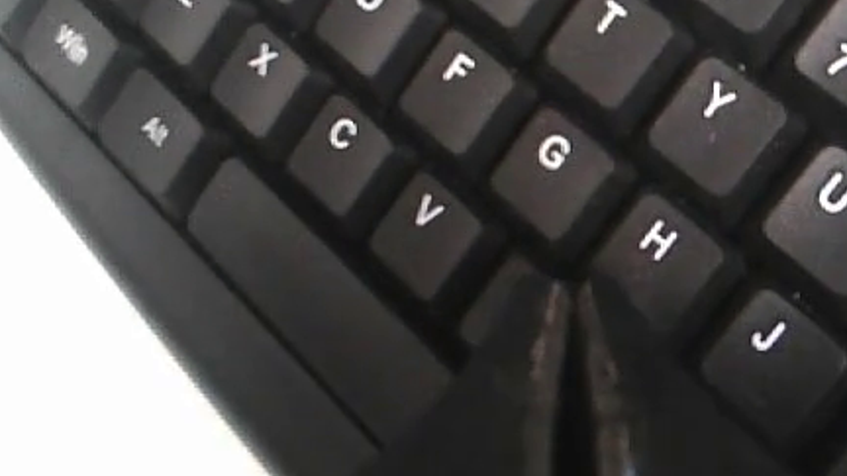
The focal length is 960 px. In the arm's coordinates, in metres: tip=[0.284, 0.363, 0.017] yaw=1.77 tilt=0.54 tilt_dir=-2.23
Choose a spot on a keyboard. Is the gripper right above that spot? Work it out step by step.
Keyboard: pixel (371, 10)
Going straight down, the gripper lands at: (595, 385)
Offset right in the picture ≈ -0.037 m
Offset up in the picture ≈ 0.052 m
Picture right, in the arm's axes = (cos(yaw), sin(yaw)) = (cos(1.77), sin(1.77)) = (-0.198, 0.980)
Picture up, in the arm's axes = (-sin(yaw), cos(yaw)) = (-0.980, -0.198)
Move = offset right · picture right + offset up · picture up = -0.037 · (-0.198, 0.980) + 0.052 · (-0.980, -0.198) = (-0.044, -0.047) m
Target = tip + move = (0.284, 0.363) + (-0.044, -0.047) = (0.240, 0.316) m
Distance to move = √((-0.044)² + (-0.047)²) = 0.064 m
Lined up (within 0.02 m)? 0.064 ≥ 0.02, so no
